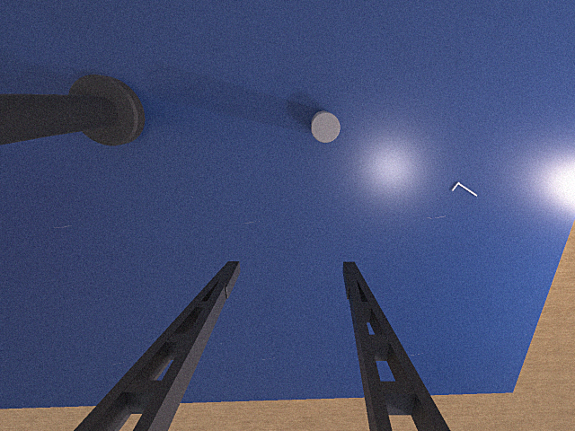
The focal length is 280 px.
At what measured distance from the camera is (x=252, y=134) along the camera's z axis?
16.28 inches

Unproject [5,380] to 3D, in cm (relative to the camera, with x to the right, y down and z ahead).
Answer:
(-58.2, 34.3, 64.8)

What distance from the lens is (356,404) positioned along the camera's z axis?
5.967ft

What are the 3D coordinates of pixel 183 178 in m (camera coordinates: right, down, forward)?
(-0.157, -0.058, 0.448)

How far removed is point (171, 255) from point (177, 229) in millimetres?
53

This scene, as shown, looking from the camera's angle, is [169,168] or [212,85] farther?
[169,168]

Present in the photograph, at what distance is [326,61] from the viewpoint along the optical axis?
369 millimetres

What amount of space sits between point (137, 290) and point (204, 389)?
27.3 cm

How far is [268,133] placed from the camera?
41.1 centimetres

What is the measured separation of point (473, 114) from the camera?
375mm

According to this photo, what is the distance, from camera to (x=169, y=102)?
1.337ft

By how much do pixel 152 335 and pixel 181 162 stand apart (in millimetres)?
358

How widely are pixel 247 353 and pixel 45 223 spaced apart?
0.418 m

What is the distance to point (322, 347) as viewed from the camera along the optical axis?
0.559 meters

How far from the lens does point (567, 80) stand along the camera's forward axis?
0.347 meters

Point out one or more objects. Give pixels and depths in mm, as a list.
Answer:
- hex key [464, 188]: 413 mm
- cylinder [324, 127]: 337 mm
